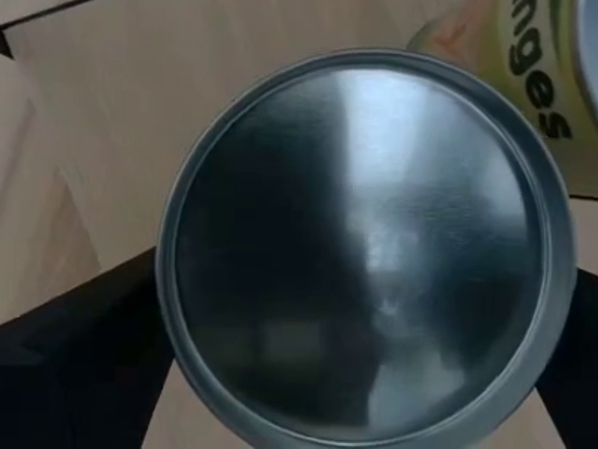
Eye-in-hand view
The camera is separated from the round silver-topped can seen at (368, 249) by 7.7 cm.
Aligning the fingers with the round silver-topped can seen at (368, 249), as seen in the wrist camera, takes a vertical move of 1.9 cm up.
